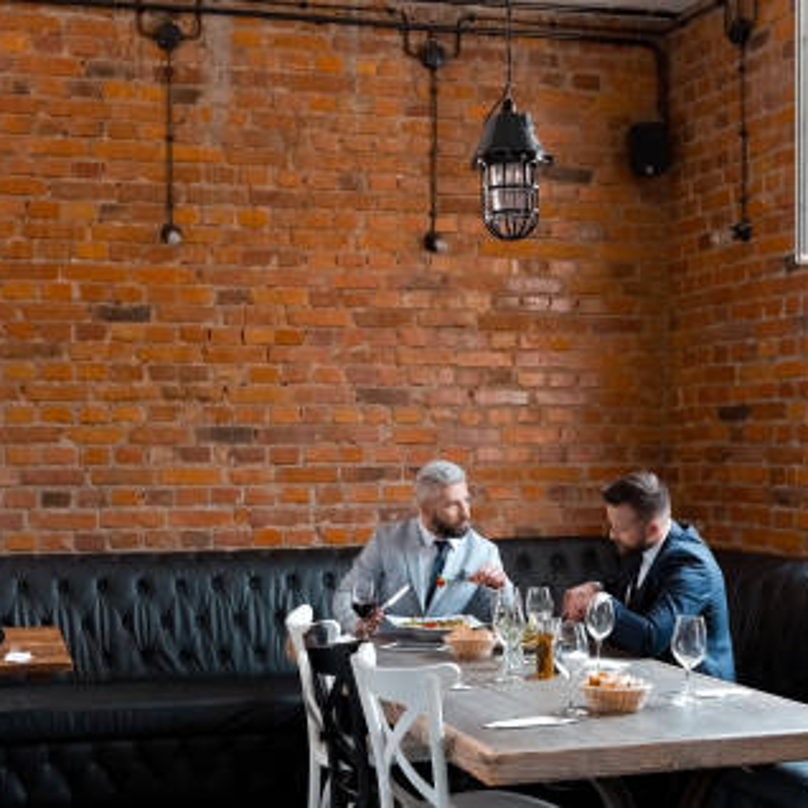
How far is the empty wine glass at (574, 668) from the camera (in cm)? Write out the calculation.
Edges: (576, 622), (568, 713)
Actual size across the view ≈ 23.7 cm
Size in the image = sqrt((576 - 568)^2 + (713 - 622)^2) = 91 px
Focal length ≈ 1550 px
Depth = focal length * actual size / size in the image = 1550 * 23.7 / 91 = 403.7 cm
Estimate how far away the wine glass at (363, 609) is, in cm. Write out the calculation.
Edges: (359, 581), (366, 638)
Actual size across the view ≈ 16.6 cm
Size in the image = sqrt((366 - 359)^2 + (638 - 581)^2) = 57 px
Depth = focal length * actual size / size in the image = 1550 * 16.6 / 57 = 451.4 cm
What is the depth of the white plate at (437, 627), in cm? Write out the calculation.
Edges: (379, 627), (484, 626)
Actual size across the view ≈ 31.5 cm
Size in the image = sqrt((484 - 379)^2 + (627 - 626)^2) = 105 px
Depth = focal length * actual size / size in the image = 1550 * 31.5 / 105 = 465.0 cm
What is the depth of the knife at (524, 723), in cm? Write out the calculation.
Edges: (484, 725), (575, 719)
Actual size across the view ≈ 19.9 cm
Size in the image = sqrt((575 - 484)^2 + (725 - 719)^2) = 91 px
Depth = focal length * actual size / size in the image = 1550 * 19.9 / 91 = 339.0 cm
